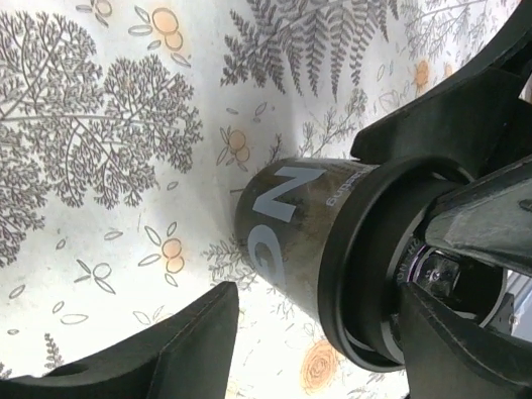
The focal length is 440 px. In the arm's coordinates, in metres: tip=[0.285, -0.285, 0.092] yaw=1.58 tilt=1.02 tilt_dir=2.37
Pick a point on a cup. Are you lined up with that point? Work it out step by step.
Cup: at (294, 236)
Going straight down, the gripper lands at: (318, 285)
Gap right in the picture ≈ 0.010 m, after correcting for the viewing angle (in raw pixels, the point is left of the landing spot)
Gap up in the picture ≈ 0.011 m
Picture right, in the arm's axes = (cos(yaw), sin(yaw)) = (cos(1.58), sin(1.58)) = (-0.009, 1.000)
Picture up, in the arm's axes = (-sin(yaw), cos(yaw)) = (-1.000, -0.009)
Move = gap right × picture right + gap up × picture up = 0.010 × (-0.009, 1.000) + 0.011 × (-1.000, -0.009) = (-0.011, 0.010) m
Goal = tip + move = (0.285, -0.285) + (-0.011, 0.010) = (0.274, -0.275) m
Distance to move = √((-0.011)² + 0.010²) = 0.015 m
Lined up (within 0.02 m)? 0.015 < 0.02, so yes
